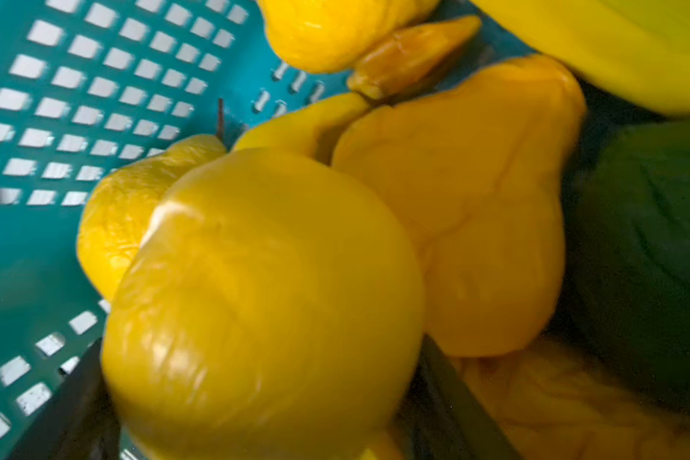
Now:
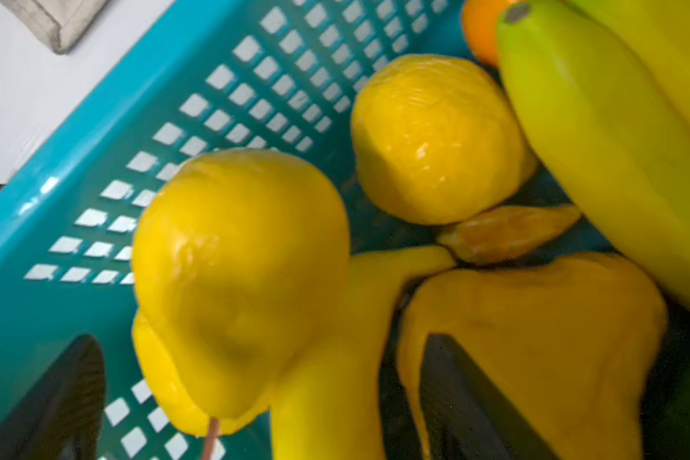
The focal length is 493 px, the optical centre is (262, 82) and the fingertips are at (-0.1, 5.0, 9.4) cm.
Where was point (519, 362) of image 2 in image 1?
[419, 165]
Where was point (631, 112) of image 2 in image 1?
out of view
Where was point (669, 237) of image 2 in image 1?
[562, 8]
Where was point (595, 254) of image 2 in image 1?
[511, 58]
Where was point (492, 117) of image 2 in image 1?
out of view
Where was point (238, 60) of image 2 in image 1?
out of view
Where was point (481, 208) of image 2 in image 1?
[380, 37]
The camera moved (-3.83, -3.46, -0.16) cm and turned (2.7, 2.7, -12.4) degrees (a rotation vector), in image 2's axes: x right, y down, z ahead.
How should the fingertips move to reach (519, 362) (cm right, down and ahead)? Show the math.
Same point in image 1: (419, 165)
Lens distortion: small
Without the rotation = (419, 165) rotated by (-2.7, -2.7, 12.4) degrees = (372, 217)
Disparity in x = 372 − 519 = -147 px
Pixels from centre = 372 − 262 = 110 px
Depth = (focal length × move right − pixels from centre × move ahead) / disparity = (493 × (-3.83) − 110 × (-0.16)) / (-147) = (-1888.19 − (-17.6)) / (-147) = -1870.59 / (-147) = 12.7 cm
Right of the camera ≈ 6.6 cm
Down from the camera ≈ 6.8 cm
Offset = (right, down, depth) − fingertips = (6.6, 6.8, 12.7) − (-0.1, 5.0, 9.4) = (6.7, 1.8, 3.3) cm
Would the fingertips close on that exact spot? no
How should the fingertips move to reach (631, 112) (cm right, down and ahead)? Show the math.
Same point in image 1: out of view, so can't triangulate
Depth by eye ≈ 13.2 cm
Right of the camera = (x − centre x) × depth / focal length = (631 − 262) × 13.2 / 493 = 9.9 cm
Down from the camera = (y − centre y) × depth / focal length = (112 − 82) × 13.2 / 493 = 0.8 cm
Offset = (right, down, depth) − fingertips = (9.9, 0.8, 13.2) − (-0.1, 5.0, 9.4) = (10.0, -4.2, 3.8) cm
Would the fingertips close on that exact spot? no
